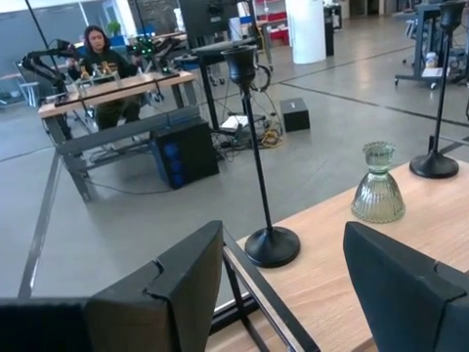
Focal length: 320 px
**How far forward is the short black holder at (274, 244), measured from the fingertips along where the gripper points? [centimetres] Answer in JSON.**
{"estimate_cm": 22.7}

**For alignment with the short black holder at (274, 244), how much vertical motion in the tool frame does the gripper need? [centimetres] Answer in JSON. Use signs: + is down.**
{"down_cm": 14.4}

